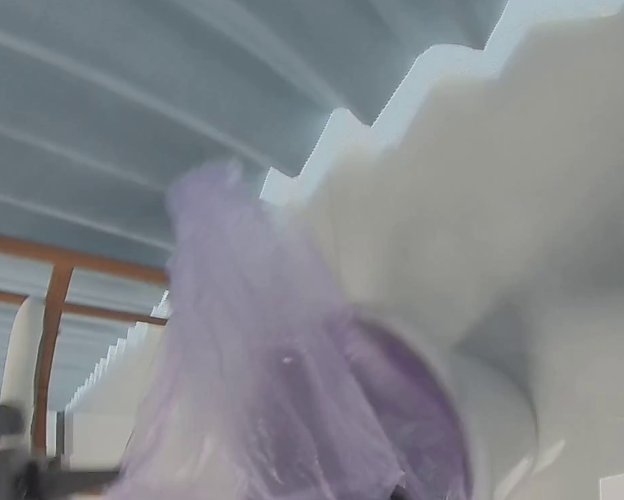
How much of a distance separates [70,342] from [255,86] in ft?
4.453

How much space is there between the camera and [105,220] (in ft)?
2.466

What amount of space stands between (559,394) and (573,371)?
2.9cm

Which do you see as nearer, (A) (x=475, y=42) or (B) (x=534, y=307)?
(B) (x=534, y=307)

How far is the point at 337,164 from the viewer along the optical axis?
687mm

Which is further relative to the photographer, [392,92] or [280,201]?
[280,201]

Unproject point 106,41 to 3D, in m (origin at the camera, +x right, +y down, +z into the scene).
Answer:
(-0.298, -0.301, 0.449)

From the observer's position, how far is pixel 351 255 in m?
0.580

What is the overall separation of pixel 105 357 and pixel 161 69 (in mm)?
1517

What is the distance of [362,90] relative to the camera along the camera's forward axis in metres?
0.549

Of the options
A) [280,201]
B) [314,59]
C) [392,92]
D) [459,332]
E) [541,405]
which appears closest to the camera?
[541,405]

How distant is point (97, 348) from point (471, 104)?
1.674 m

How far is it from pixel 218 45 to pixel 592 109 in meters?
0.545

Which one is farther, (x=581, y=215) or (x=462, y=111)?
(x=462, y=111)

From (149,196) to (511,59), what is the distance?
75.4 centimetres

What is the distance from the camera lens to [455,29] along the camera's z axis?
46.9 cm

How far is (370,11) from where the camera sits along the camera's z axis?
0.492 m

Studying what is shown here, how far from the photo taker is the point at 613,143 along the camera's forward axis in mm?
318

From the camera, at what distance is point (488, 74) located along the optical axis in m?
0.487

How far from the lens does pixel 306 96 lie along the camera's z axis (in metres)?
0.648

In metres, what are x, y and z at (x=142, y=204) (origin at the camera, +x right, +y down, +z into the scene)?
(-0.385, -0.111, 0.784)

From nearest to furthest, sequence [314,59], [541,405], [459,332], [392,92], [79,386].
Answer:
1. [541,405]
2. [459,332]
3. [314,59]
4. [392,92]
5. [79,386]

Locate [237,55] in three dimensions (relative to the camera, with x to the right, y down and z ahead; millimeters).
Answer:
(-128, -318, 558)
